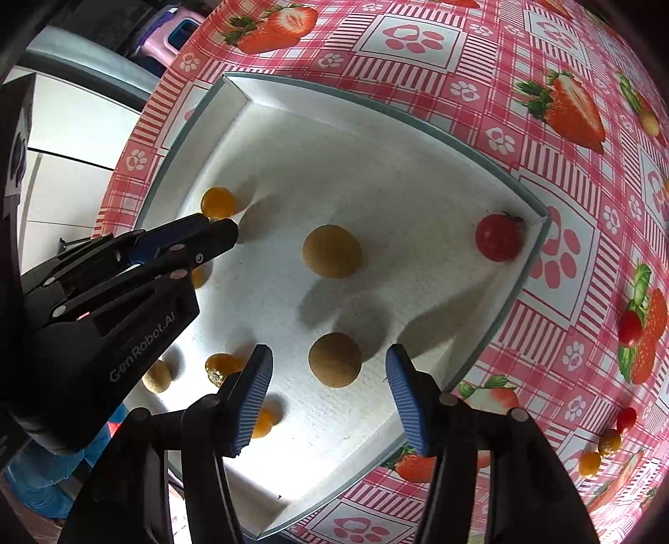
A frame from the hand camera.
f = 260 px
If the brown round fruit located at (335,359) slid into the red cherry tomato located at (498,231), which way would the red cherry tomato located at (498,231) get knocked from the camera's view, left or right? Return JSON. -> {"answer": "right"}
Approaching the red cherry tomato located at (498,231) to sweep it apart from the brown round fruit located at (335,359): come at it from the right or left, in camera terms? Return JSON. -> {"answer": "left"}
